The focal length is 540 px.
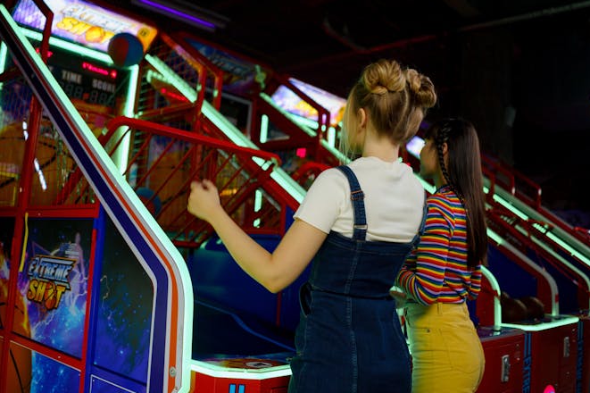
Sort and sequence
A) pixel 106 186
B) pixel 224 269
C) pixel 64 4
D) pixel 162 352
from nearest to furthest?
pixel 162 352 → pixel 106 186 → pixel 224 269 → pixel 64 4

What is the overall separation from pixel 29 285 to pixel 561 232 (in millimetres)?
5498

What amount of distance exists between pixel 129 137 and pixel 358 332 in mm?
5049

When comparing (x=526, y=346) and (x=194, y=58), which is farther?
(x=194, y=58)

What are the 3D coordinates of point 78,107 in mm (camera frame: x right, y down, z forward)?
(-2274, -931, 5644)

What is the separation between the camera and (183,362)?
1.74 meters

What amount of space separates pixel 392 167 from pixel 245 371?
917mm

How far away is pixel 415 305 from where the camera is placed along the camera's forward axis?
6.25ft

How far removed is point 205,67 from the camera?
5.26 meters

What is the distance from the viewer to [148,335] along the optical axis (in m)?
2.02

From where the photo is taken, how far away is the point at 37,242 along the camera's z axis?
295cm

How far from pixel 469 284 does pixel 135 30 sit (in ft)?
16.3

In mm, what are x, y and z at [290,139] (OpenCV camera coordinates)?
(-57, -725, 6907)

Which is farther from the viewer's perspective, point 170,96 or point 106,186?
point 170,96

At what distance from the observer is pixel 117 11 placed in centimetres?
553

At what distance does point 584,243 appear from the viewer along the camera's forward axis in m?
6.26

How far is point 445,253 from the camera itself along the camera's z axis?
5.93 feet

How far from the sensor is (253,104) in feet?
24.6

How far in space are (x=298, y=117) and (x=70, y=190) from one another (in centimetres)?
525

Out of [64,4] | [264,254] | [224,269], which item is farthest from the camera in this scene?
[64,4]

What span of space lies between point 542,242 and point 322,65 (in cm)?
493

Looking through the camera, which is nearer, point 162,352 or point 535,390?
point 162,352

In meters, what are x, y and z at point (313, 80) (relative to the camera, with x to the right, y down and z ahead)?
(0.35, -2.13, 9.93)
